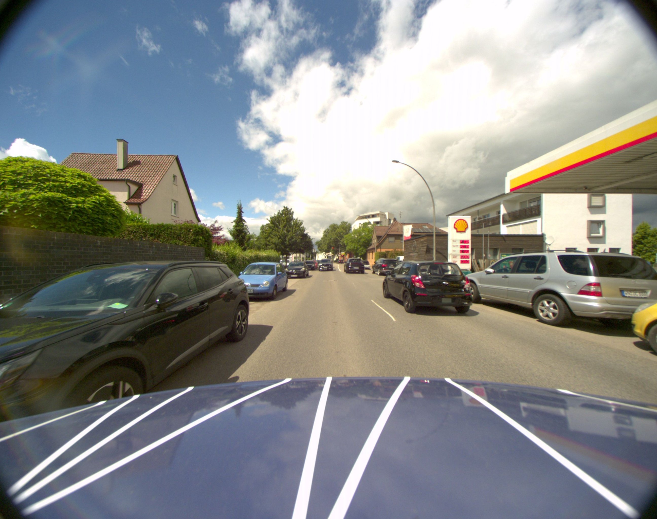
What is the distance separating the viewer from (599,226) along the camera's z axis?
71.7 ft

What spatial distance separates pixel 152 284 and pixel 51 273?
3.88 metres

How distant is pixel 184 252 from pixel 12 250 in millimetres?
4766

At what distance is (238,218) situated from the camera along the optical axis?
20.5 metres

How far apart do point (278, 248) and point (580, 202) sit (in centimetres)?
3261

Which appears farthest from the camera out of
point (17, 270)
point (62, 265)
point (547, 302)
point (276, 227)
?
point (276, 227)

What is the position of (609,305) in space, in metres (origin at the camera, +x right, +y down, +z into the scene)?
(5.57, 0.87, 4.59)

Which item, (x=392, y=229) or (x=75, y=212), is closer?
(x=75, y=212)

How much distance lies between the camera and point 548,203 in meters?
21.8

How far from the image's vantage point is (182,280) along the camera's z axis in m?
3.25

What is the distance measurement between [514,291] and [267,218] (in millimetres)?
31697

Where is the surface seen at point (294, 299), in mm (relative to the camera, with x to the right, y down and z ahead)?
(-1500, 1582, 9708)

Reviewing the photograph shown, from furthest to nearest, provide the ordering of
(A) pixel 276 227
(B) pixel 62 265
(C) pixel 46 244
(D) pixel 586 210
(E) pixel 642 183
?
1. (A) pixel 276 227
2. (D) pixel 586 210
3. (E) pixel 642 183
4. (B) pixel 62 265
5. (C) pixel 46 244

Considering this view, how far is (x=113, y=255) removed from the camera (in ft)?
19.3

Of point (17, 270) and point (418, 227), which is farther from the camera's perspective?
point (418, 227)

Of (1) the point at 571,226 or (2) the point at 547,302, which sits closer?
(2) the point at 547,302

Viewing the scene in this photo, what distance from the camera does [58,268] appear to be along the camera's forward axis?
469 centimetres

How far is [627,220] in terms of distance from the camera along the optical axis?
860 inches

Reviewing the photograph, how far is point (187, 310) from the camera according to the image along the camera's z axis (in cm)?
303

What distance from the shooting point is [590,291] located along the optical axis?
465 centimetres

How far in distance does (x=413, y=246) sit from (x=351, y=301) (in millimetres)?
18443

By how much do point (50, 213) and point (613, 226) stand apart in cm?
3735

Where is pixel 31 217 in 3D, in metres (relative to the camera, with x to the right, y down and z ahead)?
(-6.79, -1.00, 5.25)
